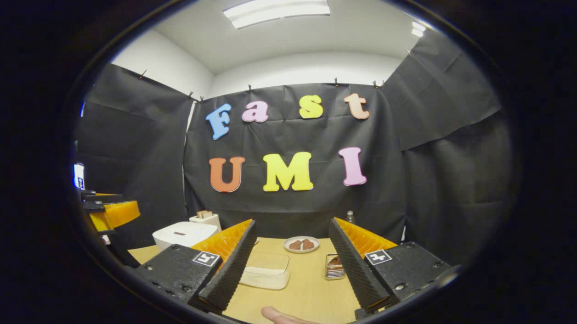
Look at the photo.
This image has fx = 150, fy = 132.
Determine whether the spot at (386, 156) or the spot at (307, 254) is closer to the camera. The spot at (307, 254)
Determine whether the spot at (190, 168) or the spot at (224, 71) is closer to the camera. The spot at (190, 168)
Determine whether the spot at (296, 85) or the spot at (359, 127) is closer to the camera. The spot at (359, 127)
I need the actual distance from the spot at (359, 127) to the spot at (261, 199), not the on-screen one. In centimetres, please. 98.8 centimetres
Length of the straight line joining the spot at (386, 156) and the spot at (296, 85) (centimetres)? 111.4 centimetres
